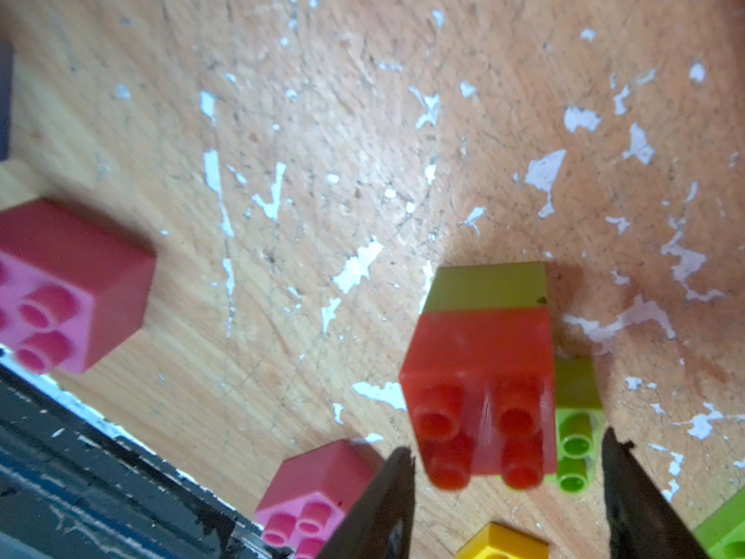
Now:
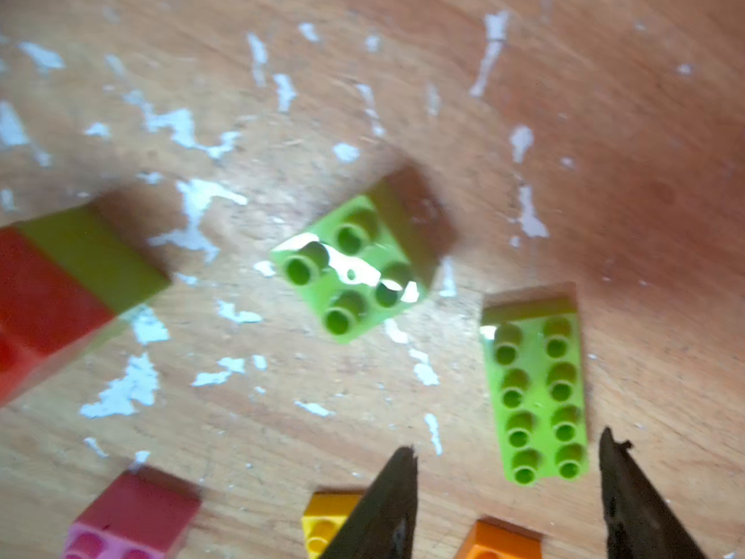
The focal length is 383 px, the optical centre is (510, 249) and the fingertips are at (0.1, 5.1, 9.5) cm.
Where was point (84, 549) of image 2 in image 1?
[317, 517]
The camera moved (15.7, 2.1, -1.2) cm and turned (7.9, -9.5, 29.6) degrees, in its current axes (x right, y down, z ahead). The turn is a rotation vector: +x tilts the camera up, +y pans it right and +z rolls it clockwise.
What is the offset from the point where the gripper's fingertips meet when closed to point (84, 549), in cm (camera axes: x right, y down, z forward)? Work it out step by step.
Match in image 1: (317, 517)
Lens distortion: small
Without the rotation = (317, 517) rotated by (-7.9, 9.5, -29.6) degrees = (550, 643)
Parallax in x = 550 − 84 = 466 px
Pixels from centre = 550 − 510 = 40 px
Depth = (focal length × move right − pixels from centre × move ahead) / parallax = (383 × 15.7 − 40 × (-1.2)) / 466 = (6013.1 − (-48)) / 466 = 6061.1 / 466 = 13.0 cm
Right of the camera ≈ -14.5 cm
Down from the camera ≈ 9.5 cm
From the fingertips = (right, down, depth) − fingertips = (-14.5, 9.5, 13.0) − (0.1, 5.1, 9.5) = (-14.6, 4.4, 3.5) cm
Between the fingers? no
